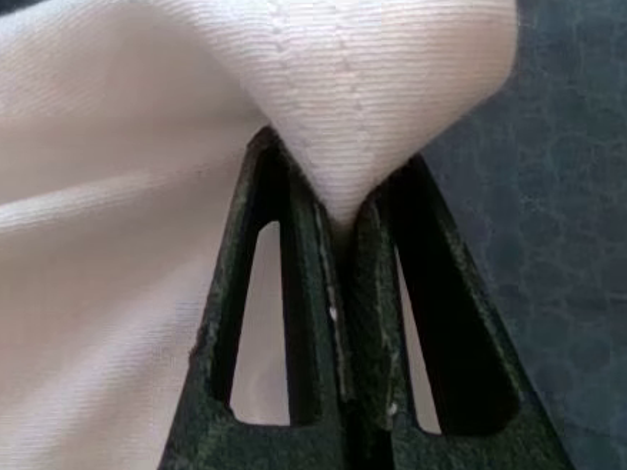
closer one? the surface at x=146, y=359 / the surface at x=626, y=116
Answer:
surface at x=146, y=359
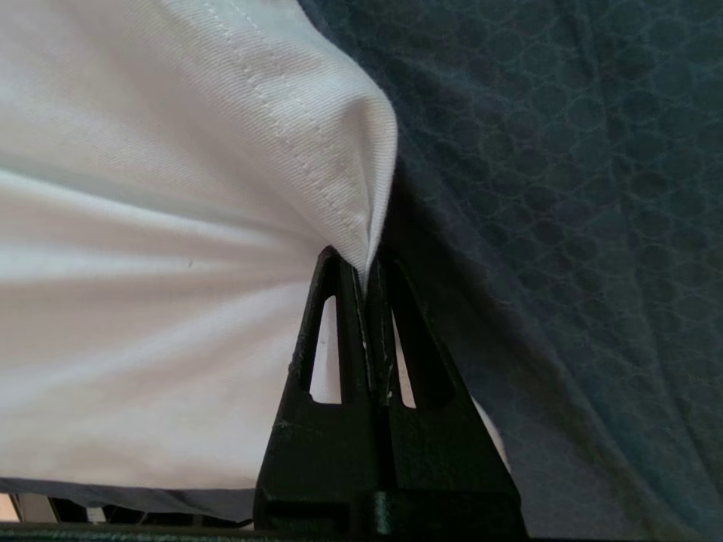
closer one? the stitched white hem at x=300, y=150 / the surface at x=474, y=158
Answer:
stitched white hem at x=300, y=150
